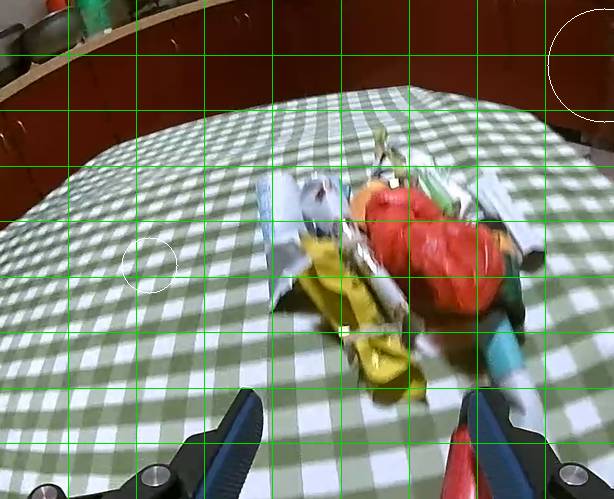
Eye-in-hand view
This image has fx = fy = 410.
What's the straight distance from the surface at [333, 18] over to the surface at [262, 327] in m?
roughly 1.91 m
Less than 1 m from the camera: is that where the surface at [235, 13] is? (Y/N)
N
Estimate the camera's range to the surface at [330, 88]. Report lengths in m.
roughly 2.01 m
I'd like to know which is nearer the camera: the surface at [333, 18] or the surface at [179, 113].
the surface at [179, 113]
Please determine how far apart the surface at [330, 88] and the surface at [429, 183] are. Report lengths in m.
roughly 1.95 m
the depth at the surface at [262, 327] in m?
roughly 0.22 m
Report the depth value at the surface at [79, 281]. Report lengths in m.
roughly 0.30 m
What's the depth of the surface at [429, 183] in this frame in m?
roughly 0.24 m
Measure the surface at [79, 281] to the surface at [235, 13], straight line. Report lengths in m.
roughly 1.65 m
